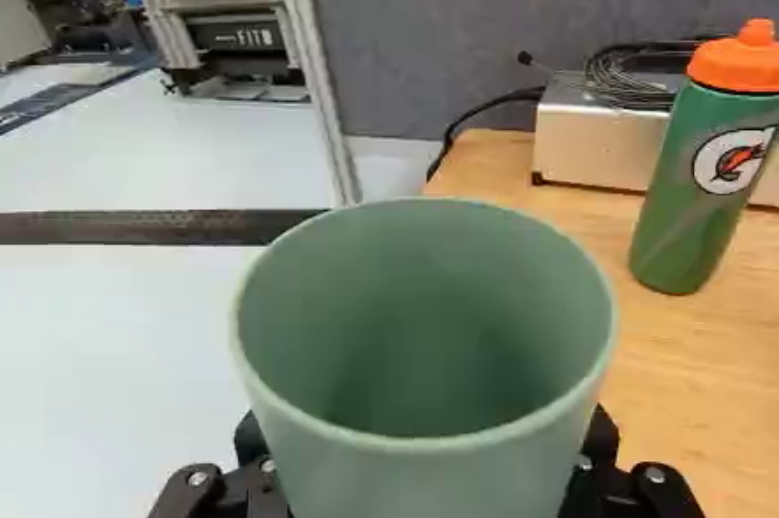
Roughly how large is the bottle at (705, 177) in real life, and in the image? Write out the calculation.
Real size ≈ 21.3 cm
Edge pixels: (663, 291), (764, 20)
Apparent size = √((764 - 663)² + (291 - 20)²) = 289 px
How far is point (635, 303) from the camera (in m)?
0.39
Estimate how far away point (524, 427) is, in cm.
6.1
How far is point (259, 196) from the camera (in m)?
1.91
